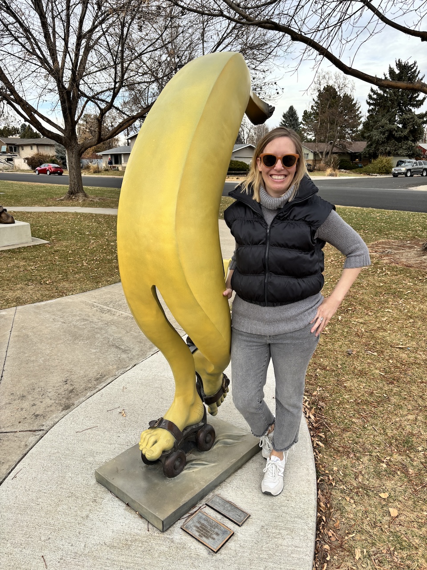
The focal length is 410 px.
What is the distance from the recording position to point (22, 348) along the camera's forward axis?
411 centimetres

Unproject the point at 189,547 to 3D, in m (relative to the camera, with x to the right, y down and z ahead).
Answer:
(-0.12, 1.28, 2.01)

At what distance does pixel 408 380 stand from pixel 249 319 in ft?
7.84

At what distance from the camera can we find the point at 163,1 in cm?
669

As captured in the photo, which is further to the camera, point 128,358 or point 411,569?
point 128,358

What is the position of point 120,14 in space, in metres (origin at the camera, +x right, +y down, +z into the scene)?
(-2.02, -5.88, 8.98)

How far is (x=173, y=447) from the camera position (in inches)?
91.0

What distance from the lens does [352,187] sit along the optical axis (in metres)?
25.6

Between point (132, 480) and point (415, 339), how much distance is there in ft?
11.4

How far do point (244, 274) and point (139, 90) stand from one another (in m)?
14.2

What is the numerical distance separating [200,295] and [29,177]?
37512 mm

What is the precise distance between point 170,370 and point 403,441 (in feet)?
6.61

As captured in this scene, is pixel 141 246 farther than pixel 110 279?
No

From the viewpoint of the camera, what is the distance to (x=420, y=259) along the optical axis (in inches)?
289

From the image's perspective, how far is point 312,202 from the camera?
191 centimetres

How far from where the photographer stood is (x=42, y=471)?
8.21 ft

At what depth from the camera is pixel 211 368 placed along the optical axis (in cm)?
234

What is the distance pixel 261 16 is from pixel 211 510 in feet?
22.0

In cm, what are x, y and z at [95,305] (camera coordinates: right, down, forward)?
(-154, 27, 541)

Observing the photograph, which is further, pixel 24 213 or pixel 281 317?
pixel 24 213

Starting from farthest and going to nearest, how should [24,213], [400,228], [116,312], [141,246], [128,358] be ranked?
[24,213] > [400,228] > [116,312] > [128,358] > [141,246]

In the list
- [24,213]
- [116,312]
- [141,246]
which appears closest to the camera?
[141,246]

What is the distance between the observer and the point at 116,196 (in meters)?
18.2
